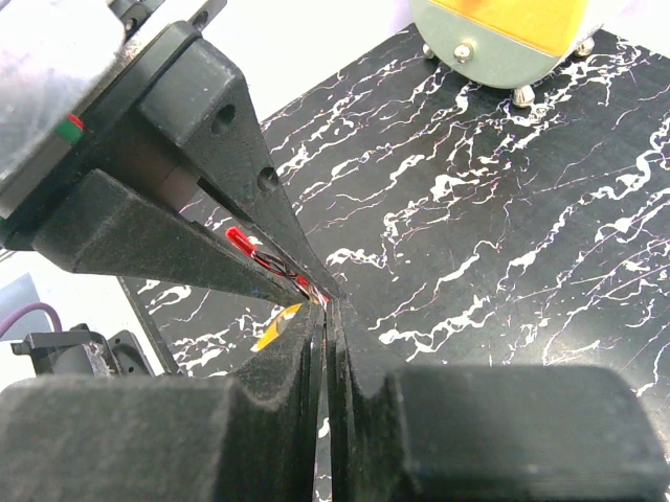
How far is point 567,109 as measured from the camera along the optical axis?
0.508 metres

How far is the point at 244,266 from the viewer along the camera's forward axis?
13.6 centimetres

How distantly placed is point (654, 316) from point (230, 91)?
1.431 ft

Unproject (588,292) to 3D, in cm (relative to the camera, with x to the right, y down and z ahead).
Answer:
(24.5, 3.6, 39.5)

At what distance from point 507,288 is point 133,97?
1.294ft

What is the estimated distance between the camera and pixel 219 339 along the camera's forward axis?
43.2 centimetres

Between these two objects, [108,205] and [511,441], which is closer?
[511,441]

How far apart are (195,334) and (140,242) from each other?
36.8 centimetres

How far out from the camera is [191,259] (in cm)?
11.9

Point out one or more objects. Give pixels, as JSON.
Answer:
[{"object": "red plastic-headed key", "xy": [243, 241]}]

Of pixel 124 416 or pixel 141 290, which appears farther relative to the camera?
pixel 141 290

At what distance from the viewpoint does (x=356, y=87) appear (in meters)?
0.584

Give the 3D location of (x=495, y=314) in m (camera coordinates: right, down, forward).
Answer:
(0.155, 0.058, 0.399)

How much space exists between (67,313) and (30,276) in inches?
3.43

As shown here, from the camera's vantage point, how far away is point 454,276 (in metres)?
0.425

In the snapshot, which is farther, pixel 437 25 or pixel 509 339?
pixel 437 25

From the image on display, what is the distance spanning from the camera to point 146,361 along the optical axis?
0.431m

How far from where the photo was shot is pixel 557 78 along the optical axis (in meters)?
0.534
